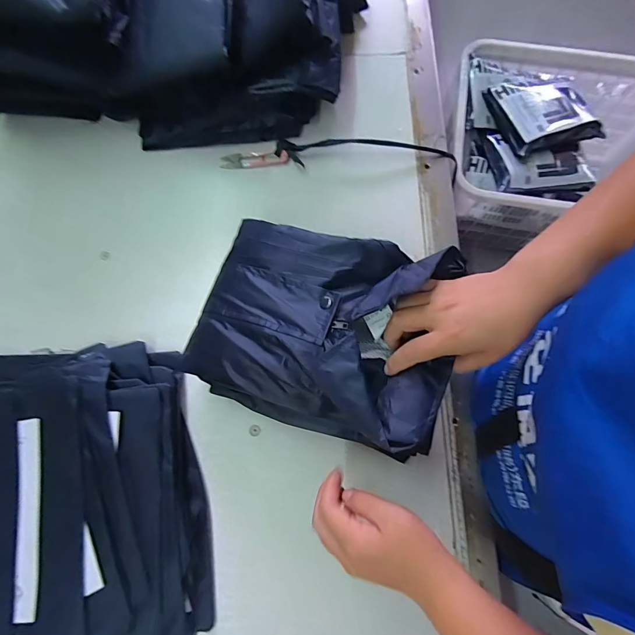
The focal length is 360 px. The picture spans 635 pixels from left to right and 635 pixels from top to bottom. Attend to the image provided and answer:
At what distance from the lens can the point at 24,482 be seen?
1.386ft

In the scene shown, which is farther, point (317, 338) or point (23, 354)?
point (23, 354)

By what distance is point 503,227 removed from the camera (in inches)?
49.60

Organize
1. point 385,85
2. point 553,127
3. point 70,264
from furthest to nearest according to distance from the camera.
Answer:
point 553,127 → point 385,85 → point 70,264

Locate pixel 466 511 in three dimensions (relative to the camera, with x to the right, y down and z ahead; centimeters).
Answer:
(18.2, 23.5, 43.4)

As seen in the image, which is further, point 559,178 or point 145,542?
point 559,178

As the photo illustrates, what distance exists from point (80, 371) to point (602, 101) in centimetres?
190.3

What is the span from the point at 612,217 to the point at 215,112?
499 millimetres

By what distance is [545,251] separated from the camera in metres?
0.318

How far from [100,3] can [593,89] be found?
1.641 meters

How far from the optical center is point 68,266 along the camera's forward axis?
532mm

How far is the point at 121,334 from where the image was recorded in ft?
1.617

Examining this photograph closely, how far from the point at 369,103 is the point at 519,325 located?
452 millimetres

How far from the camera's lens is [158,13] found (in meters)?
0.487

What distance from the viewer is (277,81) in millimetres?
491

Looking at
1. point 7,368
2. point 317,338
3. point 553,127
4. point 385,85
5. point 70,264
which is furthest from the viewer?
point 553,127

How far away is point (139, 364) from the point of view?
45.4cm

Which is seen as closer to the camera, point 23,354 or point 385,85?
point 23,354

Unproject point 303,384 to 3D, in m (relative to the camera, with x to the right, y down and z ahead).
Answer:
(-0.014, 0.067, 0.360)

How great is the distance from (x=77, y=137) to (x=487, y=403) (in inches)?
27.60

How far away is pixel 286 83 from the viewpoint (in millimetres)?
492

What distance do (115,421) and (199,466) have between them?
4.48 inches

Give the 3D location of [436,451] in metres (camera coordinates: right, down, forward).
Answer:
(0.148, 0.166, 0.445)
